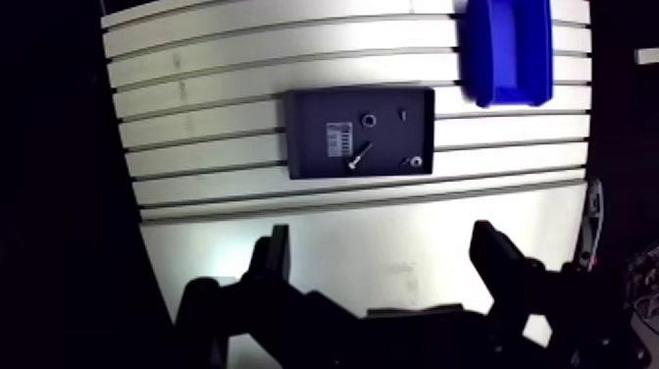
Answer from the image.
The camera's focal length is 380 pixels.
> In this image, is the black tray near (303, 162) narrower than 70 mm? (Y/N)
N
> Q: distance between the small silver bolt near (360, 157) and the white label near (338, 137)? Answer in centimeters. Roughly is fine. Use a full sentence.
The segment joining the small silver bolt near (360, 157) and the white label near (338, 137) has a length of 4 cm.
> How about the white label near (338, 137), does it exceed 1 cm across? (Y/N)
Y
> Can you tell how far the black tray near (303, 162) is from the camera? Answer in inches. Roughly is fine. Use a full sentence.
Looking through the camera, the black tray near (303, 162) is about 22 in away.
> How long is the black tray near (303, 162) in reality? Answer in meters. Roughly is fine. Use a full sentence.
In the real world, the longest dimension of the black tray near (303, 162) is about 0.21 m.
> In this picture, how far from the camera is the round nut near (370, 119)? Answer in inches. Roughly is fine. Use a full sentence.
From where the picture was taken, the round nut near (370, 119) is about 21 in away.
